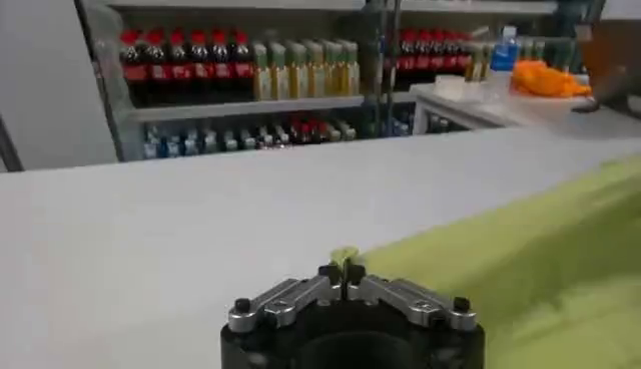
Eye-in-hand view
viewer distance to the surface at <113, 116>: 105.5 centimeters
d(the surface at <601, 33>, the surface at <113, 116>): 141.0 centimeters
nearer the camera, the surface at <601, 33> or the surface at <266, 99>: the surface at <601, 33>
